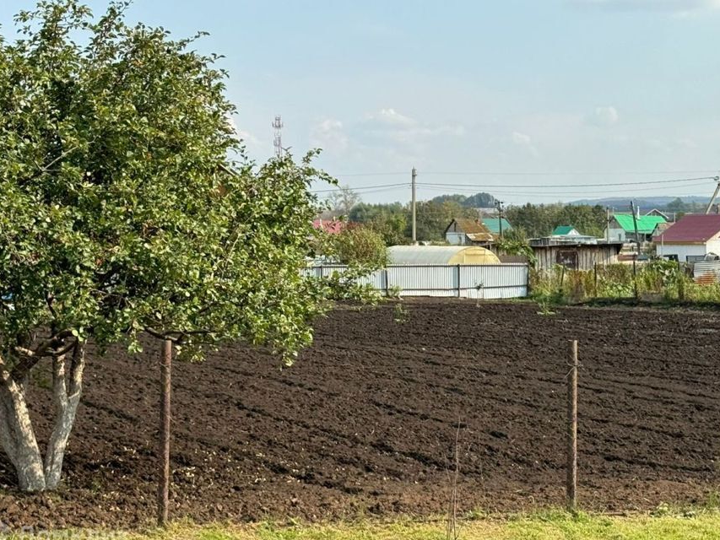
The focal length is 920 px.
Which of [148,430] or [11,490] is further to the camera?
[148,430]

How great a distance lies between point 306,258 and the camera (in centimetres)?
937

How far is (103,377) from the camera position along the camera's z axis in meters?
14.4

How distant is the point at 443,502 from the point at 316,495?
43.2 inches

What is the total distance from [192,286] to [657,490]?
4573mm

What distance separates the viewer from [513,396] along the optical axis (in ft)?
43.6

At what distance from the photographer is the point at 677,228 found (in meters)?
80.1

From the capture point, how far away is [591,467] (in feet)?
31.1

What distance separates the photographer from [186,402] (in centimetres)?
1253

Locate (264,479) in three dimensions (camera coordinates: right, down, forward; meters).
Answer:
(-0.90, 1.98, 8.67)

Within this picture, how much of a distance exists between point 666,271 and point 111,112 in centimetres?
2917

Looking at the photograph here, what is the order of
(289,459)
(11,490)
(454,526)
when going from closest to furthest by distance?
(454,526)
(11,490)
(289,459)

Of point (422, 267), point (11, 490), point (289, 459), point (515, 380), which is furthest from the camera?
point (422, 267)

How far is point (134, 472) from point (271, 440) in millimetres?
1941

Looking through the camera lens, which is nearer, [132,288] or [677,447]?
[132,288]

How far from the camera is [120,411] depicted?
1182 cm

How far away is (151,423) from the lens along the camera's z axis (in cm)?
1112

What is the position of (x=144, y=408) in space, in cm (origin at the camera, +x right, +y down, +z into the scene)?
(-283, 182, 1205)

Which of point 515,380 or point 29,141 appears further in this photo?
point 515,380

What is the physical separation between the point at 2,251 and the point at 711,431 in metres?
8.52

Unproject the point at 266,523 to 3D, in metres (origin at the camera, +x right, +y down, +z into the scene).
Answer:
(-0.71, 1.91, 6.93)

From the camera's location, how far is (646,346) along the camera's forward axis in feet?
64.4

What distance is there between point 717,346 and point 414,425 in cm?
1060
